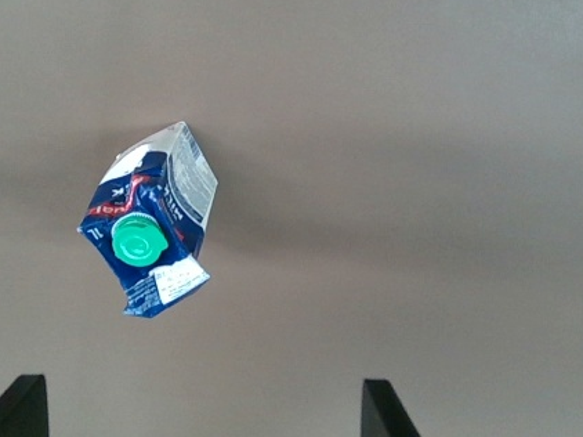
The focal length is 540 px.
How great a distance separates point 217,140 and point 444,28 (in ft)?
0.751

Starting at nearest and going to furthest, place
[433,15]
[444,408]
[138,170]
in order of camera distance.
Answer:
1. [138,170]
2. [433,15]
3. [444,408]

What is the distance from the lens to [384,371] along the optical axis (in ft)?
2.044

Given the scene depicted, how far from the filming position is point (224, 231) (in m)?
0.535

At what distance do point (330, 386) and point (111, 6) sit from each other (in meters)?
0.461

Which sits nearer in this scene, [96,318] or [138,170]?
[138,170]

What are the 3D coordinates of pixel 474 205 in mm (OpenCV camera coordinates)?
(184, -14, 557)

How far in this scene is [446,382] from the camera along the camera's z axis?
640 millimetres

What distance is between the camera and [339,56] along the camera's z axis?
0.484 m

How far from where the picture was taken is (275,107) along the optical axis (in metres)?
0.494

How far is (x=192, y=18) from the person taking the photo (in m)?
0.455

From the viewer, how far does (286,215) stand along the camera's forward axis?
1.761 feet

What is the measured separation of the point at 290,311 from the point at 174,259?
0.258 metres

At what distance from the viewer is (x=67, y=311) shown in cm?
54.7

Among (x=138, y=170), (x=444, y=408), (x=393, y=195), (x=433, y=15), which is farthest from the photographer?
(x=444, y=408)

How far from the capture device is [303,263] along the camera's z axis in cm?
55.9

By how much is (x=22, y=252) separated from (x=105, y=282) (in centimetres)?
8.8

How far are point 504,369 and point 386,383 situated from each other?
555mm

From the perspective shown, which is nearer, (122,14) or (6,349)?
(122,14)

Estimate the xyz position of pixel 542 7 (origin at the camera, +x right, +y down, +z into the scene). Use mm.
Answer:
(224, -189, 490)

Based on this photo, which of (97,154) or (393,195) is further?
(393,195)

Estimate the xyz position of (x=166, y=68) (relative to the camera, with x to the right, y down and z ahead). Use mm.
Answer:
(-113, -135, 468)

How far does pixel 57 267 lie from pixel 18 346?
108mm
